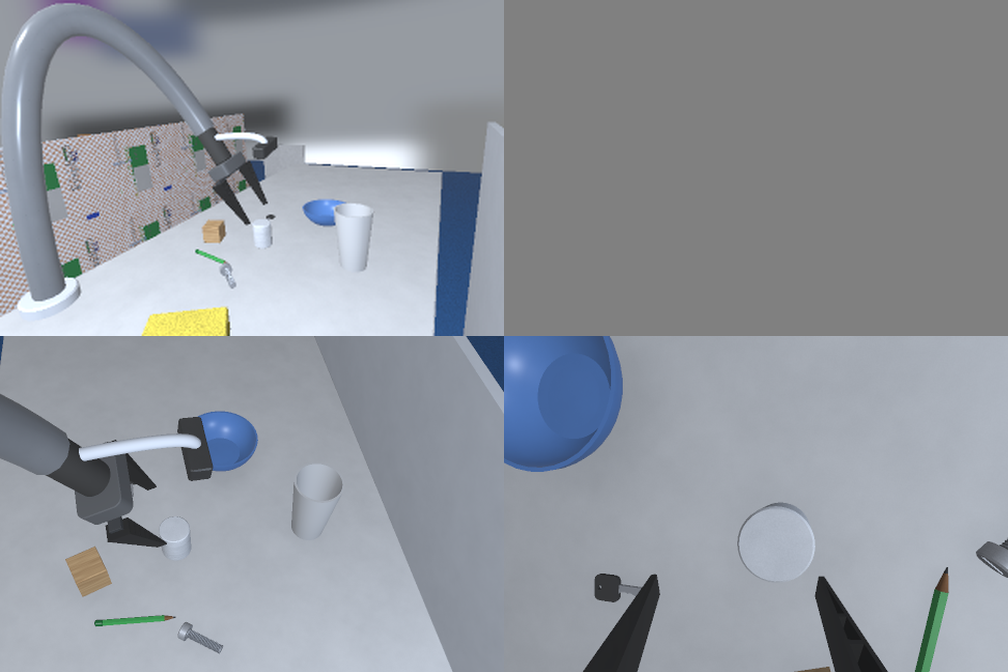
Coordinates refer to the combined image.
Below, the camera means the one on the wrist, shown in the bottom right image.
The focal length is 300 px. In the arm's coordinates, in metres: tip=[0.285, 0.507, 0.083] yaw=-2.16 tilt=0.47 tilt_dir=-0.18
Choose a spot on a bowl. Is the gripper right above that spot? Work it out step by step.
Bowl: pixel (541, 378)
Where the gripper would land: (755, 557)
Offset right in the picture ~ -0.172 m
Offset up in the picture ~ 0.134 m
Picture right, in the arm's axes = (cos(yaw), sin(yaw)) = (cos(-2.16), sin(-2.16)) = (-0.556, -0.831)
Picture up, in the arm's axes = (-sin(yaw), cos(yaw)) = (0.831, -0.556)
Move = offset right * picture right + offset up * picture up = -0.172 * (-0.556, -0.831) + 0.134 * (0.831, -0.556) = (0.207, 0.068) m
Target = tip + move = (0.285, 0.507) + (0.207, 0.068) = (0.492, 0.575) m
Distance to move = sqrt(0.207**2 + 0.068**2) = 0.218 m
Lined up (within 0.02 m)? 0.218 >= 0.02, so no
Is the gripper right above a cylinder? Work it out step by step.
Cylinder: pixel (776, 542)
Where the gripper would land: (755, 557)
Offset right in the picture ~ 0.019 m
Offset up in the picture ~ 0.021 m
Picture right, in the arm's axes = (cos(yaw), sin(yaw)) = (cos(-2.16), sin(-2.16)) = (-0.556, -0.831)
Picture up, in the arm's axes = (-sin(yaw), cos(yaw)) = (0.831, -0.556)
Move = offset right * picture right + offset up * picture up = 0.019 * (-0.556, -0.831) + 0.021 * (0.831, -0.556) = (0.007, -0.027) m
Target = tip + move = (0.285, 0.507) + (0.007, -0.027) = (0.292, 0.480) m
Distance to move = sqrt(0.007**2 + (-0.027)**2) = 0.028 m
Lined up (within 0.02 m)? 0.028 >= 0.02, so no
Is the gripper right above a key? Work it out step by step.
Key: pixel (611, 588)
Where the gripper would land: (755, 557)
Offset right in the picture ~ -0.115 m
Offset up in the picture ~ -0.031 m
Picture right, in the arm's axes = (cos(yaw), sin(yaw)) = (cos(-2.16), sin(-2.16)) = (-0.556, -0.831)
Picture up, in the arm's axes = (-sin(yaw), cos(yaw)) = (0.831, -0.556)
Move = offset right * picture right + offset up * picture up = -0.115 * (-0.556, -0.831) + (-0.031) * (0.831, -0.556) = (0.038, 0.113) m
Target = tip + move = (0.285, 0.507) + (0.038, 0.113) = (0.323, 0.620) m
Distance to move = sqrt(0.038**2 + 0.113**2) = 0.119 m
Lined up (within 0.02 m)? 0.119 >= 0.02, so no
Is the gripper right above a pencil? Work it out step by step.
Pencil: pixel (929, 644)
Where the gripper would land: (755, 557)
Offset right in the picture ~ 0.115 m
Offset up in the picture ~ -0.047 m
Picture right, in the arm's axes = (cos(yaw), sin(yaw)) = (cos(-2.16), sin(-2.16)) = (-0.556, -0.831)
Picture up, in the arm's axes = (-sin(yaw), cos(yaw)) = (0.831, -0.556)
Move = offset right * picture right + offset up * picture up = 0.115 * (-0.556, -0.831) + (-0.047) * (0.831, -0.556) = (-0.103, -0.069) m
Target = tip + move = (0.285, 0.507) + (-0.103, -0.069) = (0.182, 0.438) m
Distance to move = sqrt((-0.103)**2 + (-0.069)**2) = 0.124 m
Lined up (within 0.02 m)? 0.124 >= 0.02, so no
